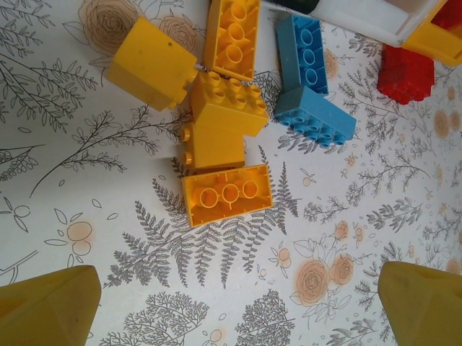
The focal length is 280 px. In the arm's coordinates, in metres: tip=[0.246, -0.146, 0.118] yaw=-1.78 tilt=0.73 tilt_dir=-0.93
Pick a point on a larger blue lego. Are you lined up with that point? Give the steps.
Larger blue lego: pixel (299, 32)
Spot straight below the gripper: (156, 236)
Error right in the picture ≈ 0.107 m
Error up in the picture ≈ 0.157 m
Picture right, in the arm's axes = (cos(yaw), sin(yaw)) = (cos(-1.78), sin(-1.78)) = (-0.208, -0.978)
Picture up, in the arm's axes = (-sin(yaw), cos(yaw)) = (0.978, -0.208)
Move = error right * picture right + error up * picture up = 0.107 * (-0.208, -0.978) + 0.157 * (0.978, -0.208) = (0.131, -0.137) m
New position = tip + move = (0.246, -0.146) + (0.131, -0.137) = (0.377, -0.283) m
Distance to move = sqrt(0.131^2 + (-0.137)^2) = 0.190 m
Lined up (within 0.02 m)? 0.190 >= 0.02, so no
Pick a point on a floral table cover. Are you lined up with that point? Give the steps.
Floral table cover: pixel (281, 275)
Spot straight below the gripper: (156, 236)
Error right in the picture ≈ 0.105 m
Error up in the picture ≈ -0.042 m
Picture right, in the arm's axes = (cos(yaw), sin(yaw)) = (cos(-1.78), sin(-1.78)) = (-0.208, -0.978)
Picture up, in the arm's axes = (-sin(yaw), cos(yaw)) = (0.978, -0.208)
Move = error right * picture right + error up * picture up = 0.105 * (-0.208, -0.978) + (-0.042) * (0.978, -0.208) = (-0.063, -0.094) m
New position = tip + move = (0.246, -0.146) + (-0.063, -0.094) = (0.183, -0.240) m
Distance to move = sqrt((-0.063)^2 + (-0.094)^2) = 0.113 m
Lined up (within 0.02 m)? 0.113 >= 0.02, so no
